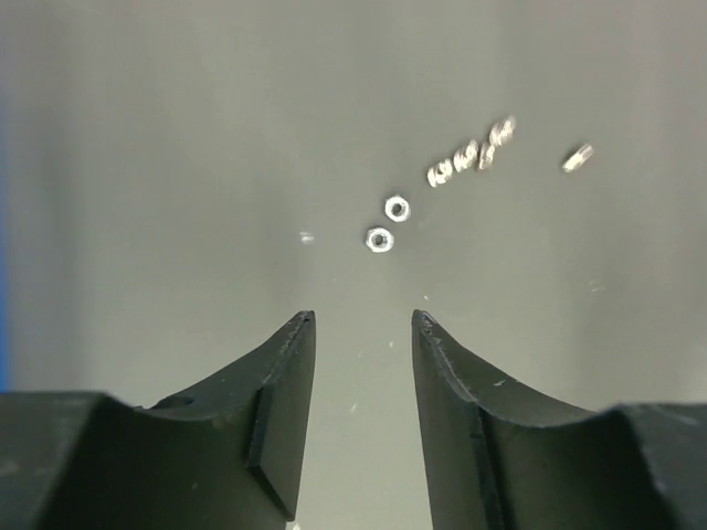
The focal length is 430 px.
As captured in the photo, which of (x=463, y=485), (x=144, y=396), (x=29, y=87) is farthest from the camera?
(x=144, y=396)

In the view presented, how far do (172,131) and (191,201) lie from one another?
36 mm

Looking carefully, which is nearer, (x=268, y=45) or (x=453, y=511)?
(x=453, y=511)

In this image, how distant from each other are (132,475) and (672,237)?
31.8 cm

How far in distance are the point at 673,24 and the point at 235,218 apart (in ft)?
0.892

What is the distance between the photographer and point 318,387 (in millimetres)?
254

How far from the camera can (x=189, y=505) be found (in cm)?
5.3

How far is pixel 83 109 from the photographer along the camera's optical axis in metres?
0.214

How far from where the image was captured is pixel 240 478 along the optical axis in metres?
0.064

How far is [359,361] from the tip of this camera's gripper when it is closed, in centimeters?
11.2

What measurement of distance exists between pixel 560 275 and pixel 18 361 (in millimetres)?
312

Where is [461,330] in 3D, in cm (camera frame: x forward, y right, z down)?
(26.0, 6.2, 3.9)

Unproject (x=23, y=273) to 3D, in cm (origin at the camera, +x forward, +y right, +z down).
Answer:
(22.2, -17.5, 0.4)

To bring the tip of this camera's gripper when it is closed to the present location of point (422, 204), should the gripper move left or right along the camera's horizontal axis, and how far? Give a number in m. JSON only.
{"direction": "right", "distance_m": 0.035}

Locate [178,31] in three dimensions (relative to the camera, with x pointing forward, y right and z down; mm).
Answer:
(214, -91, -117)

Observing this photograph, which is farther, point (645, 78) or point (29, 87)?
point (645, 78)

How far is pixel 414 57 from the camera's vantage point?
0.231 metres

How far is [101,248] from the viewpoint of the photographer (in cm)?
22.6

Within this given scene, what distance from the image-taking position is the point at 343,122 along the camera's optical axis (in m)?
0.231

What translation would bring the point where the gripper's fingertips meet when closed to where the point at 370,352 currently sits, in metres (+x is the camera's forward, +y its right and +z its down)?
(0.106, 0.006, 0.032)

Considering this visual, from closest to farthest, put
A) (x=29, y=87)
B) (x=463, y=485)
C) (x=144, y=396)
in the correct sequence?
(x=463, y=485) < (x=29, y=87) < (x=144, y=396)

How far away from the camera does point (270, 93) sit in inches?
8.83

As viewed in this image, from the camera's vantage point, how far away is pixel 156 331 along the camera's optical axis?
0.236 meters

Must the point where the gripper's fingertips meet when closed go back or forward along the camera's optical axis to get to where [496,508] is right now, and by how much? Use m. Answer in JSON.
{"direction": "back", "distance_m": 0.088}

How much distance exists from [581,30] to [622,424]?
27.3cm

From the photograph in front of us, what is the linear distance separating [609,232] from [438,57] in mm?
147

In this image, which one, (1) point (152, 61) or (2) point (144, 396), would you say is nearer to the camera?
(1) point (152, 61)
